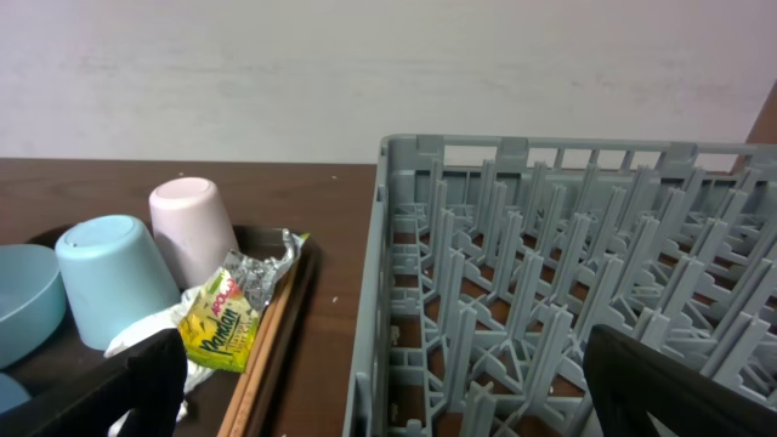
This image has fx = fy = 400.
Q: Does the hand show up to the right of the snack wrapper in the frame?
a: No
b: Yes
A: b
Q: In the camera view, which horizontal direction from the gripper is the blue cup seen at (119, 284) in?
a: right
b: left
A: b
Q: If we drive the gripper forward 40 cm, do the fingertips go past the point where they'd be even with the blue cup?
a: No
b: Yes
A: b
